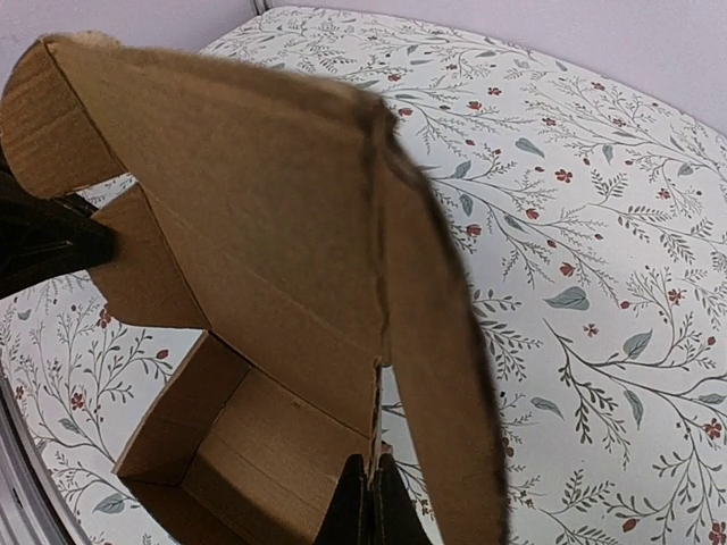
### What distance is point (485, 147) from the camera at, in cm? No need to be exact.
Point (485, 147) sits about 34cm away.

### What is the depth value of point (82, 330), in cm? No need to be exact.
The depth is 28cm.

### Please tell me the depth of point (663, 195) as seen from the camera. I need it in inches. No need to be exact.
Roughly 11in.

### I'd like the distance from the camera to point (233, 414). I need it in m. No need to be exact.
Roughly 0.21m.

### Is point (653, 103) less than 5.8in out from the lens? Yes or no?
no

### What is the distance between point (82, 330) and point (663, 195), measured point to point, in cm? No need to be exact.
It's about 55cm.

